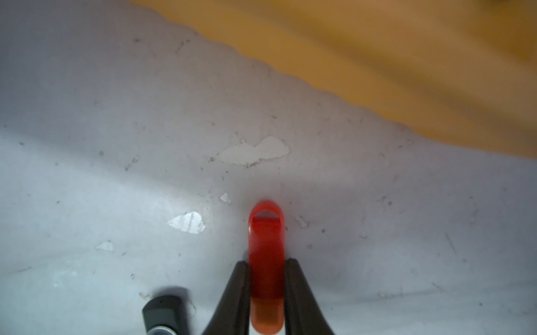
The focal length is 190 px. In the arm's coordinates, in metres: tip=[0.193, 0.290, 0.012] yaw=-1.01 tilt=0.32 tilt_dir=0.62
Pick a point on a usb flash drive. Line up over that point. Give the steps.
Usb flash drive: at (265, 255)
Spot straight below the gripper: (266, 271)
Error right in the picture: about 0.000 m
Error up in the picture: about 0.014 m
Picture right, in the arm's axes = (cos(yaw), sin(yaw)) = (cos(-1.01), sin(-1.01)) = (0.532, -0.847)
Picture up, in the arm's axes = (-sin(yaw), cos(yaw)) = (0.847, 0.532)
Move = error right * picture right + error up * picture up = 0.000 * (0.532, -0.847) + 0.014 * (0.847, 0.532) = (0.012, 0.007) m
Goal = tip + move = (0.193, 0.290) + (0.012, 0.007) = (0.205, 0.297) m
Length of the move = sqrt(0.012^2 + 0.007^2) = 0.014 m
Lined up already (within 0.02 m)? 0.014 < 0.02, so yes
